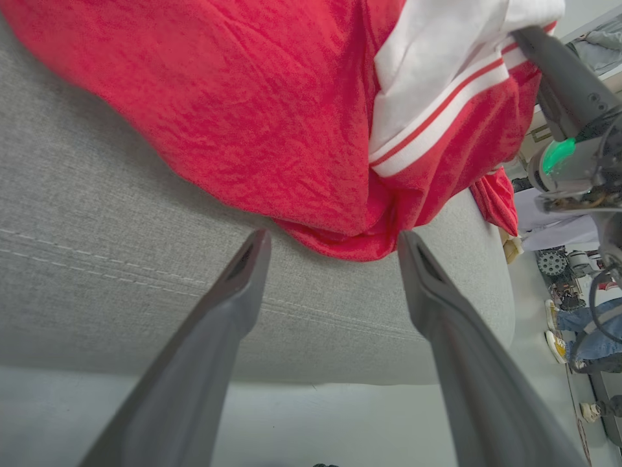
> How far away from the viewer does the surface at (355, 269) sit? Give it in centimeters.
Maybe 23.3 centimeters.
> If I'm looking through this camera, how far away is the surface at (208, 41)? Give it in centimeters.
Approximately 11.4 centimeters.
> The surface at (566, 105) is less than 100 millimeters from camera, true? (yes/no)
No.
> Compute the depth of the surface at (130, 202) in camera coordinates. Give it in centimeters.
Roughly 14.2 centimeters from the viewpoint.
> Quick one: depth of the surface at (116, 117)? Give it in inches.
Roughly 5.4 inches.
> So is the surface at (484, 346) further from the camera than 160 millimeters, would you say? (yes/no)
No.
